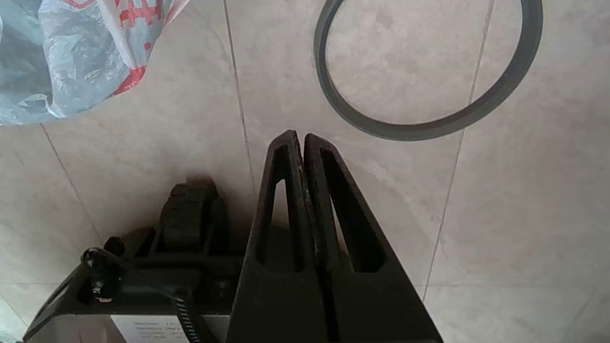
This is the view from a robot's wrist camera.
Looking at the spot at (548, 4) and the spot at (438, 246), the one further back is the spot at (438, 246).
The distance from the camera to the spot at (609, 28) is 19.2 inches.
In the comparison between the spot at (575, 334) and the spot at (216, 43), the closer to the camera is the spot at (216, 43).
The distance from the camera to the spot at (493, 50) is 19.8 inches.
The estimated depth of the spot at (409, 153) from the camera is 23.6 inches.
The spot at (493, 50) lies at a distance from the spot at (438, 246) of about 13.9 inches.
